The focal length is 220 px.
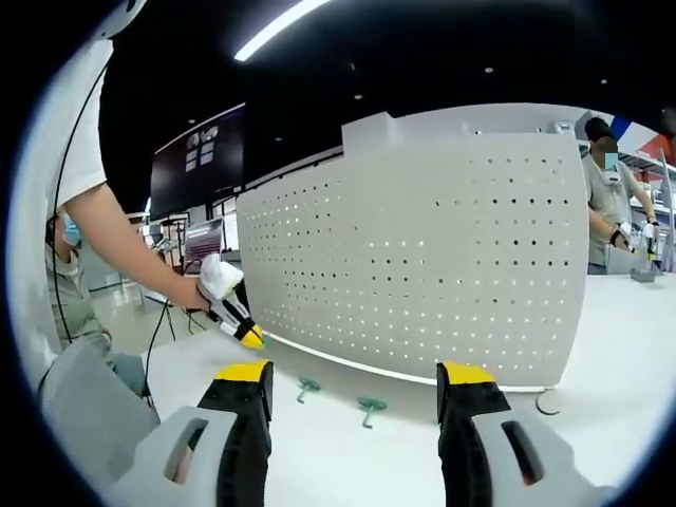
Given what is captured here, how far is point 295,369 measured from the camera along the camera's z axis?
1.280 ft

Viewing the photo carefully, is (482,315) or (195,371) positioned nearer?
(482,315)

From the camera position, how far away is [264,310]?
1.738 feet

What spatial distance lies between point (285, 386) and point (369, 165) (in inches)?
15.44

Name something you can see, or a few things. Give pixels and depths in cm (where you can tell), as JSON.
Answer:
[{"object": "perforated pegboard", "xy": [423, 264], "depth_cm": 29.7}, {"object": "table", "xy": [613, 349]}]

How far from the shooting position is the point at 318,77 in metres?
1.98

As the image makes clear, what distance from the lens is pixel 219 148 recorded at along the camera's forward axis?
0.63 m

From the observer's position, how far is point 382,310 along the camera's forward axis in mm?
344

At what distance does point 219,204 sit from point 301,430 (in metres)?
7.53

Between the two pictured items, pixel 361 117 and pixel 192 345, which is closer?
pixel 192 345

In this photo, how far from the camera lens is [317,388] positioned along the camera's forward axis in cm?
32.5

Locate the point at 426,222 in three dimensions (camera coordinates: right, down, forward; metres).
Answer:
(0.101, -0.050, 0.285)

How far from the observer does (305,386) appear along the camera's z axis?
336 mm

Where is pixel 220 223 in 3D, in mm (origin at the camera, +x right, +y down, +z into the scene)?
(-502, -139, 751)

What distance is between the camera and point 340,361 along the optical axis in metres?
0.41

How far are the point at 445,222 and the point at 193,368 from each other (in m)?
0.56

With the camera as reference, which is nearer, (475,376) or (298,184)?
(475,376)

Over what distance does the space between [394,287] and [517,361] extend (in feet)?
0.74
